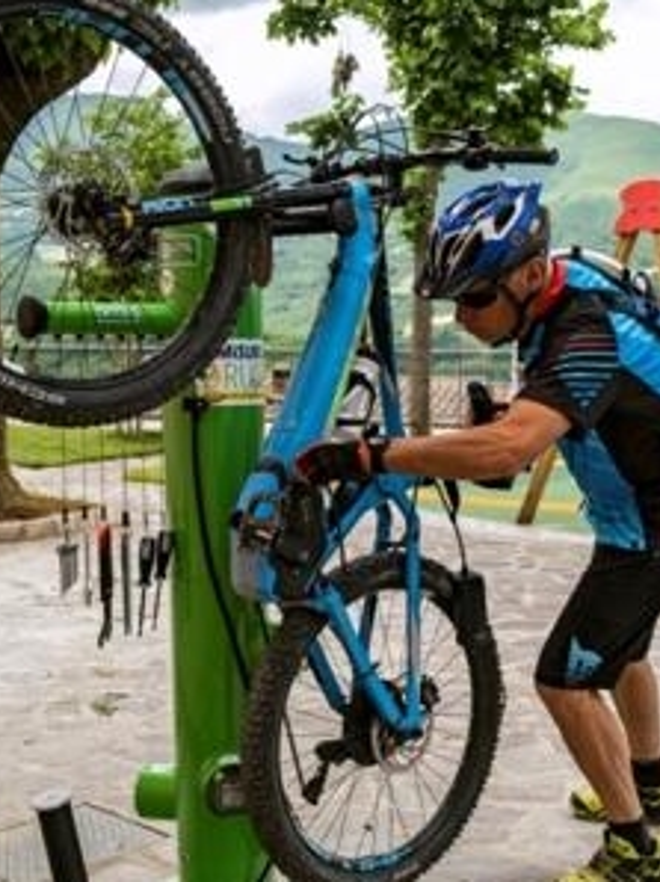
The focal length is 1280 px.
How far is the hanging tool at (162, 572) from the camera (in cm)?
291.4
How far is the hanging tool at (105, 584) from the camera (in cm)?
317.8
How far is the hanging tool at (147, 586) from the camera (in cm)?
288.5
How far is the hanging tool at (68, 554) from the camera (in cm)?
334.8
